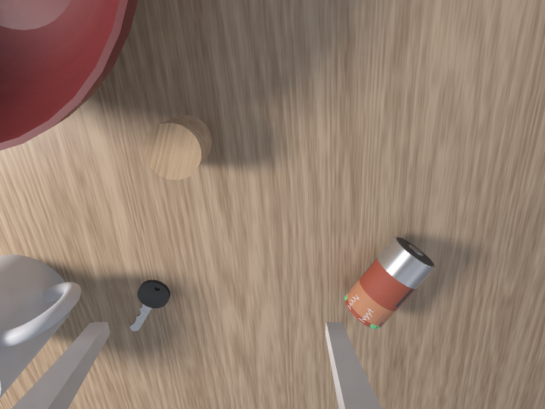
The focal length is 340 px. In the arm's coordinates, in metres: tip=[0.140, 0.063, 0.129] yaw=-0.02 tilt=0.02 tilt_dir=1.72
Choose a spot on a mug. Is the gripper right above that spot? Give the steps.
Mug: at (25, 304)
Spot straight below the gripper: (245, 197)
Gap right in the picture ≈ -0.149 m
Gap up in the picture ≈ -0.062 m
Picture right, in the arm's axes = (cos(yaw), sin(yaw)) = (cos(-0.02), sin(-0.02)) = (1.000, -0.020)
Picture up, in the arm's axes = (-sin(yaw), cos(yaw)) = (0.020, 1.000)
Move = gap right × picture right + gap up × picture up = -0.149 × (1.000, -0.020) + (-0.062) × (0.020, 1.000) = (-0.150, -0.059) m
Target = tip + move = (0.140, 0.063) + (-0.150, -0.059) = (-0.010, 0.004) m
Distance to move = √((-0.150)² + (-0.059)²) = 0.161 m
Lined up (within 0.02 m)? 0.161 ≥ 0.02, so no
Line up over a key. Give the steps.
Key: at (150, 300)
Spot straight below the gripper: (245, 197)
Gap right in the picture ≈ -0.079 m
Gap up in the picture ≈ -0.085 m
Picture right, in the arm's axes = (cos(yaw), sin(yaw)) = (cos(-0.02), sin(-0.02)) = (1.000, -0.020)
Picture up, in the arm's axes = (-sin(yaw), cos(yaw)) = (0.020, 1.000)
Move = gap right × picture right + gap up × picture up = -0.079 × (1.000, -0.020) + (-0.085) × (0.020, 1.000) = (-0.081, -0.083) m
Target = tip + move = (0.140, 0.063) + (-0.081, -0.083) = (0.059, -0.020) m
Distance to move = √((-0.081)² + (-0.083)²) = 0.116 m
Lined up before moving (within 0.02 m)? 0.116 ≥ 0.02, so no
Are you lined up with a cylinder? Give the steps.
Cylinder: at (177, 147)
Spot straight below the gripper: (245, 197)
Gap right in the picture ≈ -0.035 m
Gap up in the picture ≈ 0.044 m
Picture right, in the arm's axes = (cos(yaw), sin(yaw)) = (cos(-0.02), sin(-0.02)) = (1.000, -0.020)
Picture up, in the arm's axes = (-sin(yaw), cos(yaw)) = (0.020, 1.000)
Move = gap right × picture right + gap up × picture up = -0.035 × (1.000, -0.020) + 0.044 × (0.020, 1.000) = (-0.034, 0.045) m
Target = tip + move = (0.140, 0.063) + (-0.034, 0.045) = (0.106, 0.108) m
Distance to move = √((-0.034)² + 0.045²) = 0.056 m
Lined up (within 0.02 m)? 0.056 ≥ 0.02, so no
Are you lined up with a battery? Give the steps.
Battery: at (388, 282)
Spot straight below the gripper: (245, 197)
Gap right in the picture ≈ 0.097 m
Gap up in the picture ≈ -0.050 m
Picture right, in the arm's axes = (cos(yaw), sin(yaw)) = (cos(-0.02), sin(-0.02)) = (1.000, -0.020)
Picture up, in the arm's axes = (-sin(yaw), cos(yaw)) = (0.020, 1.000)
Move = gap right × picture right + gap up × picture up = 0.097 × (1.000, -0.020) + (-0.050) × (0.020, 1.000) = (0.096, -0.052) m
Target = tip + move = (0.140, 0.063) + (0.096, -0.052) = (0.236, 0.011) m
Distance to move = √(0.096² + (-0.052)²) = 0.109 m
Lined up (within 0.02 m)? 0.109 ≥ 0.02, so no
